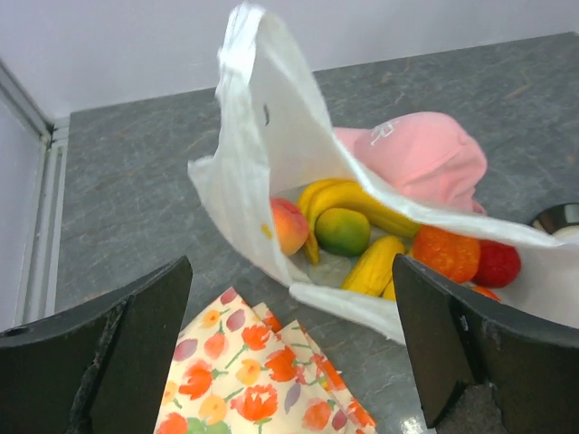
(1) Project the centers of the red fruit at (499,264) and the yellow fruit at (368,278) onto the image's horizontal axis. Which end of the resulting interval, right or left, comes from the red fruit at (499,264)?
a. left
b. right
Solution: b
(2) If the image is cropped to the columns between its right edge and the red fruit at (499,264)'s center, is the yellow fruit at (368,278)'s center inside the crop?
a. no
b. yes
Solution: a
